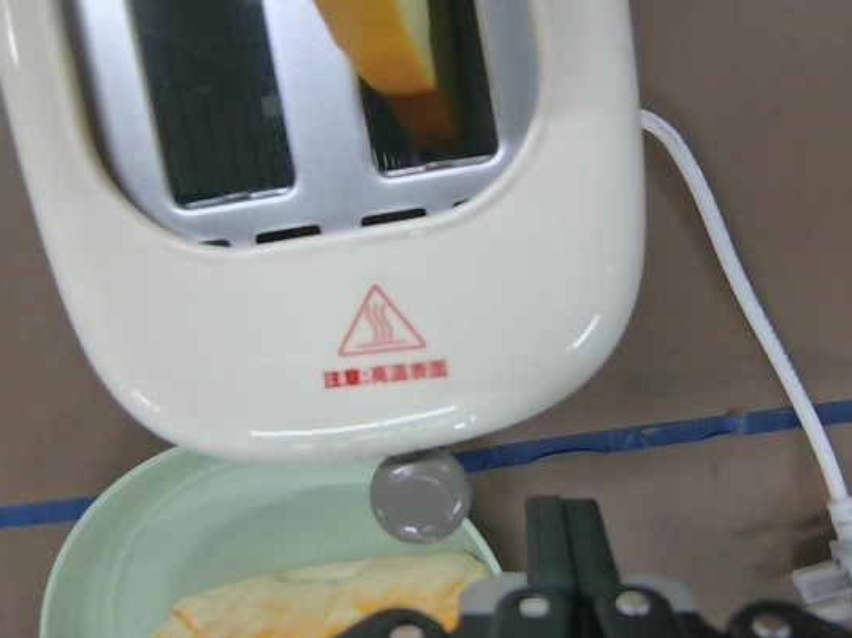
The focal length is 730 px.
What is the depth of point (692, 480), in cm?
31.7
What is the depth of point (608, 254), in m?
0.151
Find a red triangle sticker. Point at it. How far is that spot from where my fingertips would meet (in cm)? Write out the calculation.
Where the fingertips would meet: at (560, 549), depth ≈ 16.0 cm
Red triangle sticker: at (380, 330), depth ≈ 15.0 cm
Forward = object depth − fingertip depth = 15.0 − 16.0 = -1.0 cm
Right of the fingertips ≈ -3.7 cm
Down from the fingertips ≈ -4.9 cm
Straight-line distance = √(forward² + right² + down²) = √((-1.0)² + (-3.7)² + (-4.9)²) = 6.2 cm
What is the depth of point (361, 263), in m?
0.149
